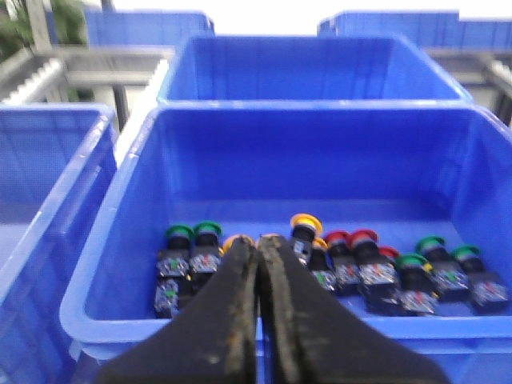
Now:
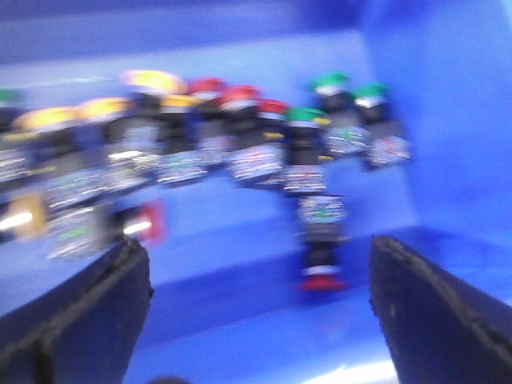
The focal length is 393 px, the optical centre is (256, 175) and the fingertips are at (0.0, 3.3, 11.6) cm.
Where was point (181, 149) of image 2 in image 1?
[321, 269]
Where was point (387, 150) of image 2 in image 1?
[488, 291]
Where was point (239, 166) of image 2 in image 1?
[365, 277]
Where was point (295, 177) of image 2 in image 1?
[411, 298]
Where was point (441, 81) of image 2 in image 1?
out of view
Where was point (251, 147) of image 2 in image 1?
[372, 265]
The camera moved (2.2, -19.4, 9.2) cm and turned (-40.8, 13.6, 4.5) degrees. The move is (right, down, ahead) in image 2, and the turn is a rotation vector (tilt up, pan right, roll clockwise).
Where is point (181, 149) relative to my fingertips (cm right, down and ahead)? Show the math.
Match in image 1: (321, 269)
Lens distortion: small
With the camera's turn undone = (321, 269) rotated by (40.8, -13.6, -4.5) degrees = (220, -31)
Disparity in y = -31 - 149 = -180 px
Pixels from centre = -31 - 175 = -206 px
Depth = (focal length · move down - pixels from centre · move ahead) / disparity = (393 · (-19.4) - (-206) · 9.2) / (-180) = (-7624.2 - (-1895.2)) / (-180) = -5729 / (-180) = 31.8 cm
Right of the camera = (x - centre x) · depth / focal length = (181 - 256) · 31.8 / 393 = -6.1 cm
Down from the camera = (y - centre y) · depth / focal length = (149 - 175) · 31.8 / 393 = -2.1 cm
Offset = (right, down, depth) - fingertips = (-6.1, -2.1, 31.8) - (0.0, 3.3, 11.6) = (-6.1, -5.4, 20.2) cm
Between the fingers? no
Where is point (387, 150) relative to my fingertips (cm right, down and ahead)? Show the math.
Match in image 1: (488, 291)
Lens distortion: small
With the camera's turn undone = (488, 291) rotated by (40.8, -13.6, -4.5) degrees = (380, -16)
Disparity in y = -16 - 150 = -166 px
Pixels from centre = -16 - 175 = -191 px
Depth = (focal length · move down - pixels from centre · move ahead) / disparity = (393 · (-19.4) - (-191) · 9.2) / (-166) = (-7624.2 - (-1757.2)) / (-166) = -5867 / (-166) = 35.3 cm
Right of the camera = (x - centre x) · depth / focal length = (387 - 256) · 35.3 / 393 = 11.8 cm
Down from the camera = (y - centre y) · depth / focal length = (150 - 175) · 35.3 / 393 = -2.2 cm
Offset = (right, down, depth) - fingertips = (11.8, -2.2, 35.3) - (0.0, 3.3, 11.6) = (11.8, -5.5, 23.7) cm
Between the fingers? no
